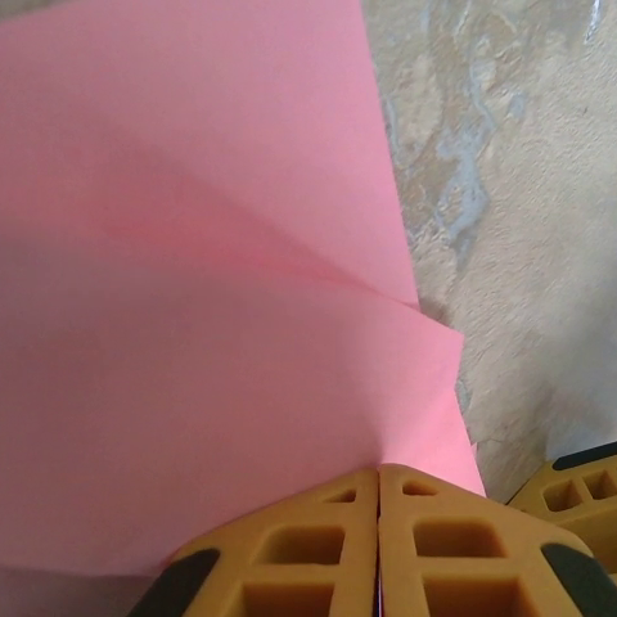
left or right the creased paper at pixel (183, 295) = Left.
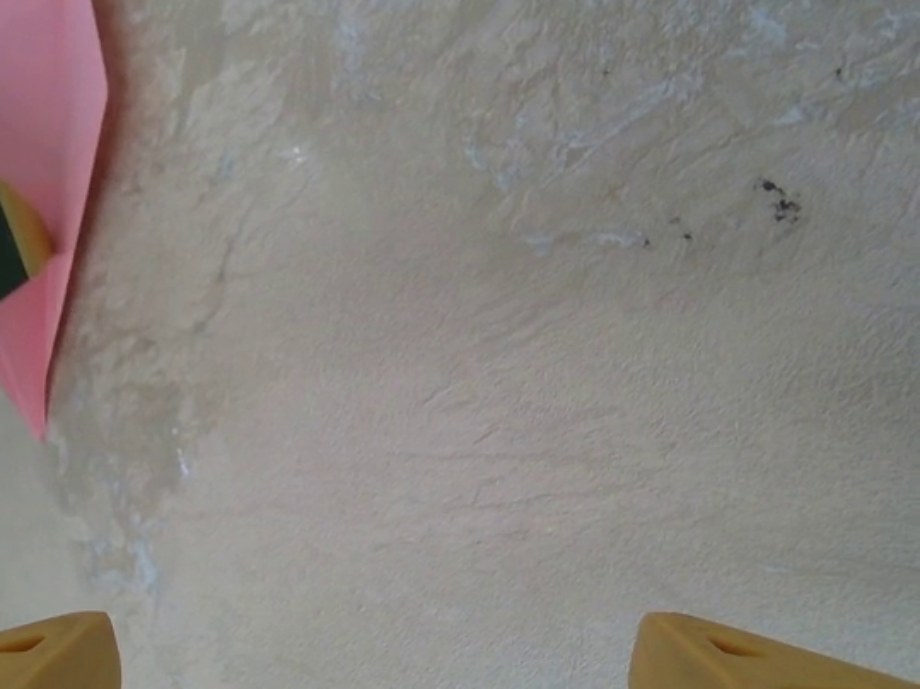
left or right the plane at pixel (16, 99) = Left.
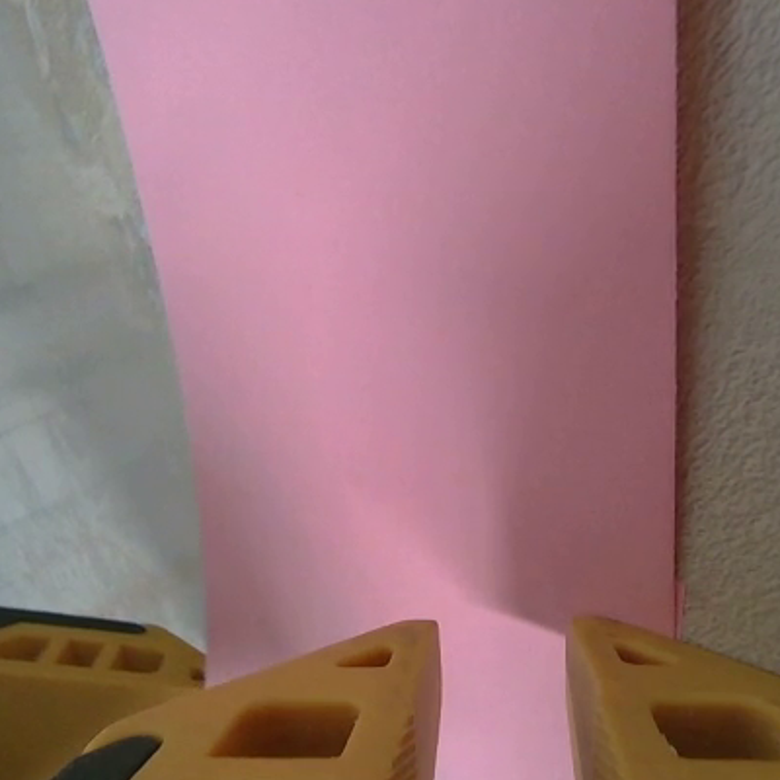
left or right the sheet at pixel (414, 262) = Left.
